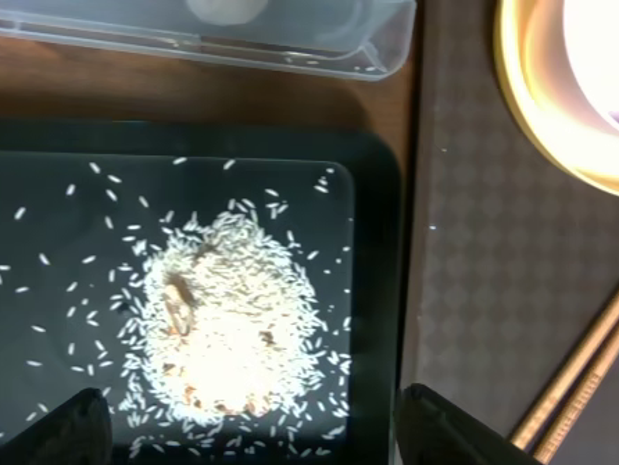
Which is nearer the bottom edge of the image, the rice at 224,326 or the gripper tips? The gripper tips.
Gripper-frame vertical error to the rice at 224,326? Down 7.1 centimetres.
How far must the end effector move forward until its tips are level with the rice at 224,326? About 13.0 centimetres.
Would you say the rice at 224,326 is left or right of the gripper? Left.
